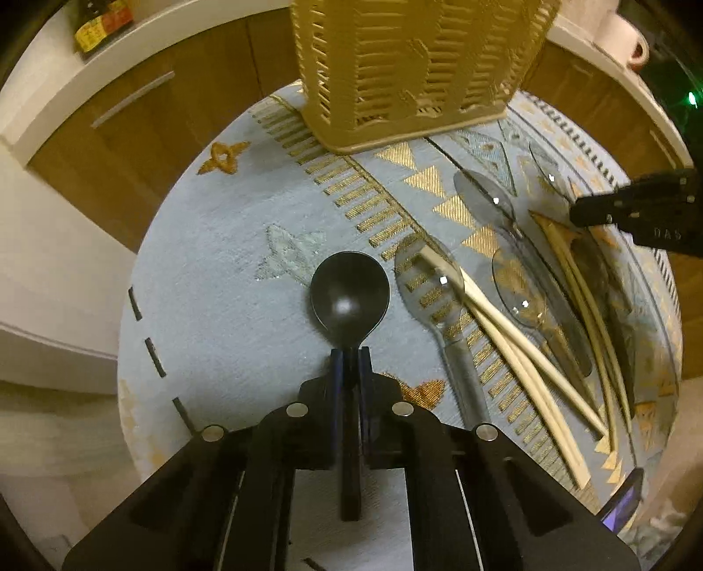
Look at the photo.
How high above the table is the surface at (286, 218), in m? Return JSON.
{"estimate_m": 0.000}
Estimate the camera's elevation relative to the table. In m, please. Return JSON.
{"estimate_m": 0.136}
